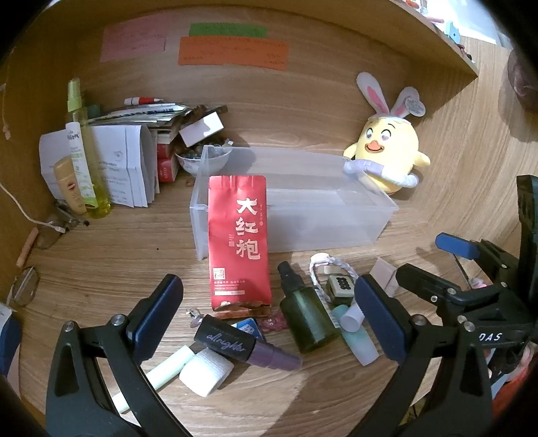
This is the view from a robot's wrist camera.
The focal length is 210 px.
Input: how long the red case at (238, 199) in real life
Tell me briefly.
Output: Maybe 11.7 centimeters.
Input: Is the red case at (238, 199) more than 10 centimeters in width? True or false?
Output: false
Input: Roughly how far is the red case at (238, 199) from the yellow-green spray bottle at (94, 187) in the actual scene? Tell me briefly.
Output: About 23.2 centimeters.
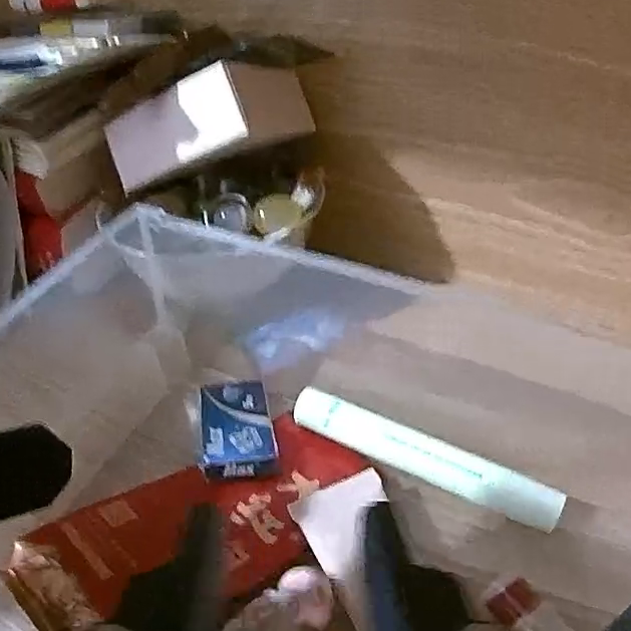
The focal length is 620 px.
Input: Roughly how far is the blue box at (233, 421) from the white tube at (383, 439) in the actual scene? Tell me briefly.
Output: About 5.7 centimeters.
